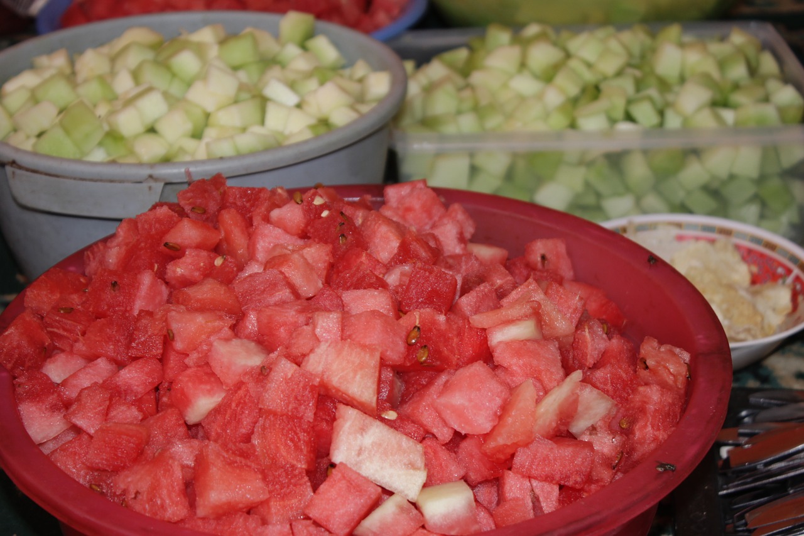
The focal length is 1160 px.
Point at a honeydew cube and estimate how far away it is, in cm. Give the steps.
Position in the image: (240, 114)
Endpoints: (207, 122), (264, 108)
Size in pixels = √((264 − 207)² + (122 − 108)²) = 59 px
Real size ≈ 3.3 cm
Depth = focal length × real size / size in pixels = 1160 × 3.3 / 59 = 64.9 cm
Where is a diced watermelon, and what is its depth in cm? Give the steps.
Position in the image: (378, 452)
Endpoints: (335, 421), (423, 484)
Size in pixels = √((423 − 335)² + (484 − 421)²) = 108 px
Real size ≈ 4.2 cm
Depth = focal length × real size / size in pixels = 1160 × 4.2 / 108 = 45.1 cm
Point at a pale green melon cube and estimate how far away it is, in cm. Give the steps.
Position in the image: (57, 144)
Endpoints: (38, 137), (83, 153)
Size in pixels = √((83 − 38)² + (153 − 137)²) = 48 px
Real size ≈ 2.6 cm
Depth = focal length × real size / size in pixels = 1160 × 2.6 / 48 = 62.8 cm
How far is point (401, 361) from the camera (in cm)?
47.2
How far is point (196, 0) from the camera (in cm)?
85.5
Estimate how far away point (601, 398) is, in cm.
47.6
